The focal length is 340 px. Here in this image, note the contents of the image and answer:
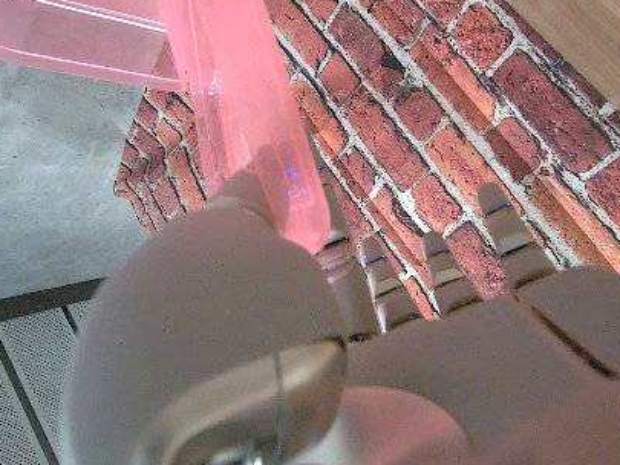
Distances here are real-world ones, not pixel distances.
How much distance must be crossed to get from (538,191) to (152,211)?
2.876 feet

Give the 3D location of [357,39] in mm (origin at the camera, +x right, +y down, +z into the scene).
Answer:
(88, -316, 604)

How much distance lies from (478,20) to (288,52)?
36.3 centimetres

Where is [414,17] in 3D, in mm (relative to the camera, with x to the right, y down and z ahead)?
(172, -323, 540)

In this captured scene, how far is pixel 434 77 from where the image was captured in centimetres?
52.9

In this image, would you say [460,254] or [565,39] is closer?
[565,39]

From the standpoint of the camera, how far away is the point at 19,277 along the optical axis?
51.89 inches

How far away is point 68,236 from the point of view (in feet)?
4.27

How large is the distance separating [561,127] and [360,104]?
0.32 meters

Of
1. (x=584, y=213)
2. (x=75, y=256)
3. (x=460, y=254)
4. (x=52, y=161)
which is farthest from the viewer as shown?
(x=75, y=256)

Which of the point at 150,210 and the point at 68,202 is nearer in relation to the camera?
the point at 150,210

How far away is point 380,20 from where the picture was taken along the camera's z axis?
0.57 meters

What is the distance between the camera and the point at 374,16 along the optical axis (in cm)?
58.2

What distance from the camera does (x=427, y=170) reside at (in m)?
0.54

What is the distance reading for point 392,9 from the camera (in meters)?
0.56

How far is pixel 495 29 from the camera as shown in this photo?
1.532ft

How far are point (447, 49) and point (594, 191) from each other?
0.958ft

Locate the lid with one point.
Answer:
(225, 78)
